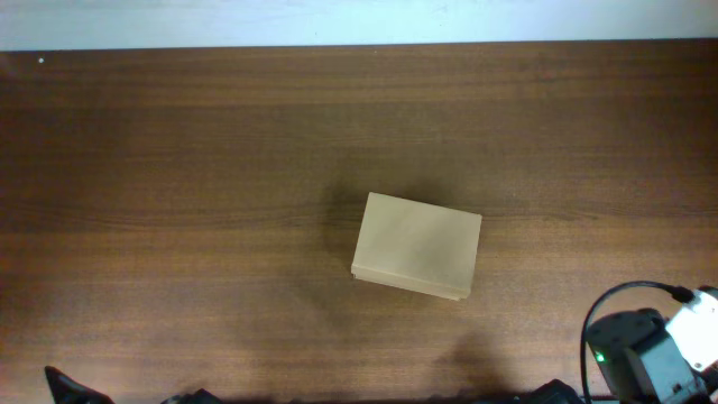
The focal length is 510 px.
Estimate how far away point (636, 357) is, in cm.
41.8
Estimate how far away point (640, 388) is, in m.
0.437
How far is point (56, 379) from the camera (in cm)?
56.7
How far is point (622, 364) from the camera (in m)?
0.437
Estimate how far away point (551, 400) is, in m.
0.696
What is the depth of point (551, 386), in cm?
71.5
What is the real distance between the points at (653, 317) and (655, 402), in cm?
15.4
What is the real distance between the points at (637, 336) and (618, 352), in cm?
2.2
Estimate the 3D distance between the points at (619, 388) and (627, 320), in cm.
6.0
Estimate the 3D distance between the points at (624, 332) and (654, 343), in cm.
2.8
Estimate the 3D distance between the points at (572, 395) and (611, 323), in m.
0.279
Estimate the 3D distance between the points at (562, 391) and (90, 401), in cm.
59.0
